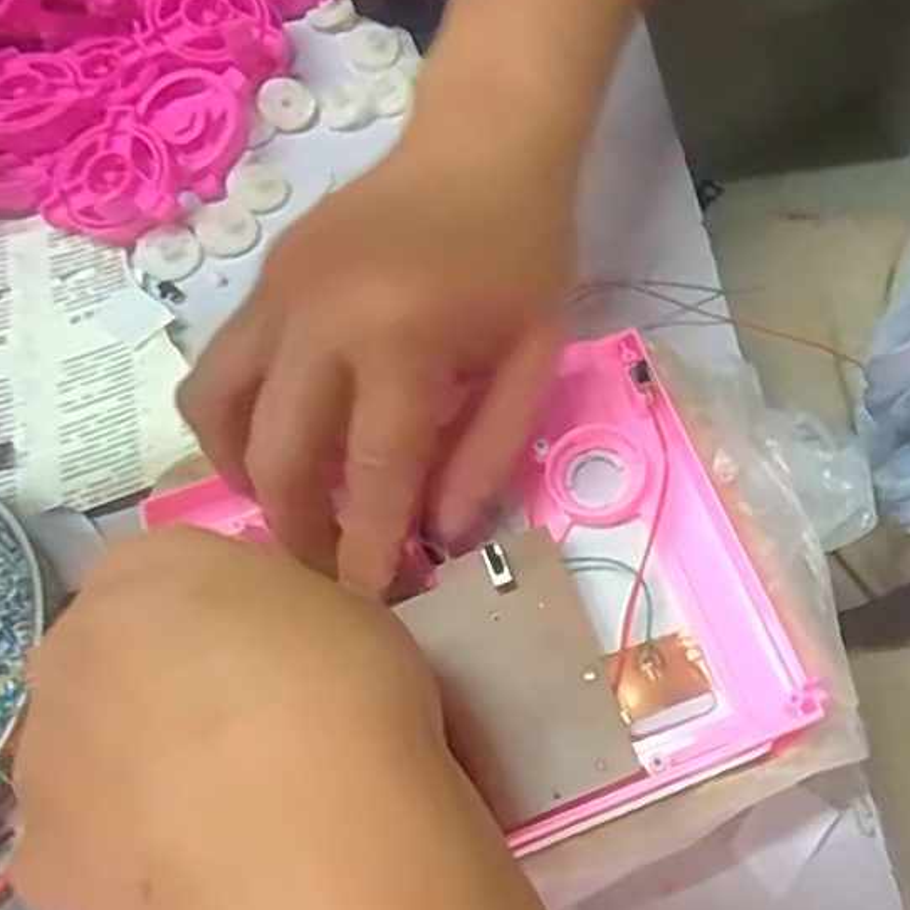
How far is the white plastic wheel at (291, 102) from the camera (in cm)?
40.9
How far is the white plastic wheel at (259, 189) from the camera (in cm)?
38.8
